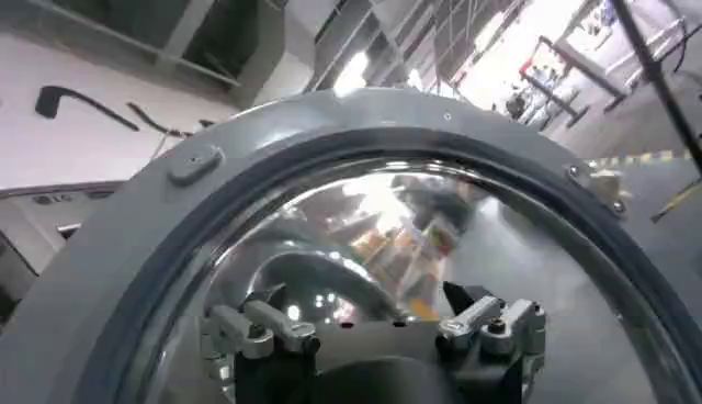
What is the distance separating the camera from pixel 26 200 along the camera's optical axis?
398 millimetres

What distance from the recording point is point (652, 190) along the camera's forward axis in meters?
1.536

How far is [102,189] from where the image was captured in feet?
1.558

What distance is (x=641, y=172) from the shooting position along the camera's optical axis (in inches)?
69.54

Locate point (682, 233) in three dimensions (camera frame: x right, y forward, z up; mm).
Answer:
(1094, 1189, -88)

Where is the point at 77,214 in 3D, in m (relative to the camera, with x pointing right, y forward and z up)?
(-0.322, 0.421, -0.009)

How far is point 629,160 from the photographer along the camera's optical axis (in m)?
2.025

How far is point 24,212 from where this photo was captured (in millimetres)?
386

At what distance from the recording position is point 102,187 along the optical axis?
47.9 cm

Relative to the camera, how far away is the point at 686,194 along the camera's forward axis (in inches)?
51.30

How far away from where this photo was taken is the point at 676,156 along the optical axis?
1.590m

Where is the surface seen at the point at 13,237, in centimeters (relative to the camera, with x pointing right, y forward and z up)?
(-34.0, 36.1, -3.1)
